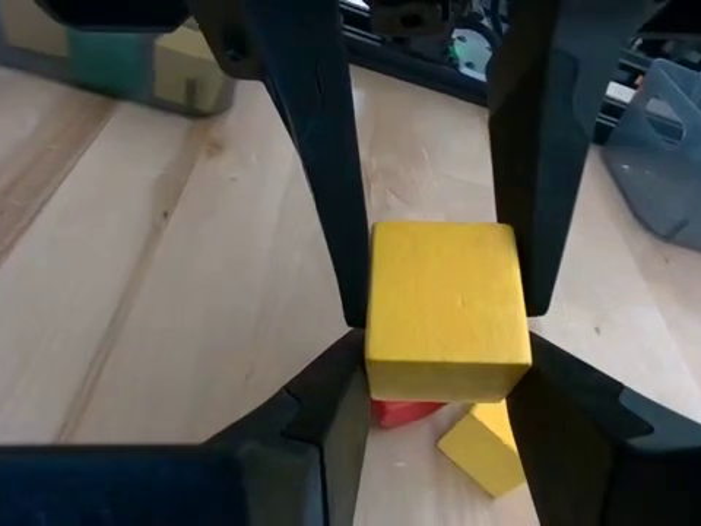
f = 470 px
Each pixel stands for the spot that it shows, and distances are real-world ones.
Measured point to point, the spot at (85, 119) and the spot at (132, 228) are 81 mm apart.
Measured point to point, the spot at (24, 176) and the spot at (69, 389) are 107 mm apart.
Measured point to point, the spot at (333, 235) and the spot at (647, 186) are 338 mm apart.
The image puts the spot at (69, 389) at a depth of 159 mm.
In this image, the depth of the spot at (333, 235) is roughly 91 mm.
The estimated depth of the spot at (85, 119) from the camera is 249 mm.
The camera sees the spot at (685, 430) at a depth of 57 mm.
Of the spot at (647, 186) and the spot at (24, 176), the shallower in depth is the spot at (24, 176).
